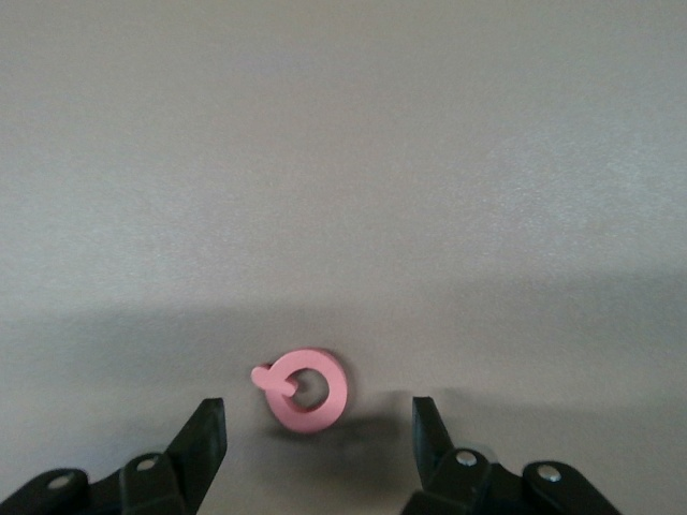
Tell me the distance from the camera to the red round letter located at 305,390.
17.1 centimeters

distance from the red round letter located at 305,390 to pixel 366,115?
11.7 centimeters

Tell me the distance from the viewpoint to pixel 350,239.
17.2 centimeters

